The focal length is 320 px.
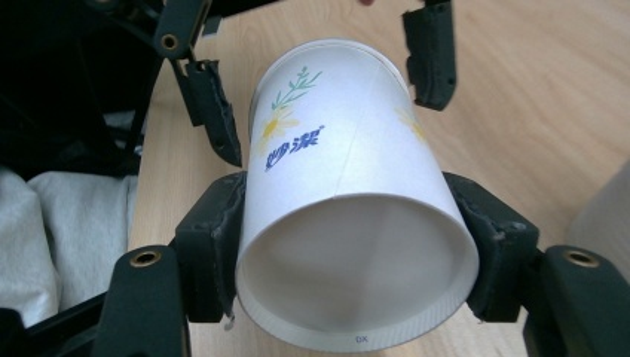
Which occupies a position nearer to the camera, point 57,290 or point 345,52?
point 345,52

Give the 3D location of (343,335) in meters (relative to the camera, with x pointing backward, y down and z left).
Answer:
(-0.079, 0.039, -0.007)

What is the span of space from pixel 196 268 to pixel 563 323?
68mm

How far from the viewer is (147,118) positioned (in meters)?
0.334

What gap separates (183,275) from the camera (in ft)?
0.218

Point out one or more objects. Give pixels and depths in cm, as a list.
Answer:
- paper cup [349,185]: 6.0 cm

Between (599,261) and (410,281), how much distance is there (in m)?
0.036

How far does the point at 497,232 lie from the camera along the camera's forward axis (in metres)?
0.067

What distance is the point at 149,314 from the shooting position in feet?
0.170

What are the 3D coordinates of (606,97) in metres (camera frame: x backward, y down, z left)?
(-0.236, -0.059, -0.216)

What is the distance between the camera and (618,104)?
9.09 inches

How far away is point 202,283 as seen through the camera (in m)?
0.068

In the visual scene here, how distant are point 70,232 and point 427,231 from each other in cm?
29.3

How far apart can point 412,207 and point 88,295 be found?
25.2cm

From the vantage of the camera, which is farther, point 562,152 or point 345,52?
point 562,152

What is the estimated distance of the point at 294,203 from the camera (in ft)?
0.199

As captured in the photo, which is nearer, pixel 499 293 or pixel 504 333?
pixel 499 293

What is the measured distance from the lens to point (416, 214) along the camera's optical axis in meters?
0.064
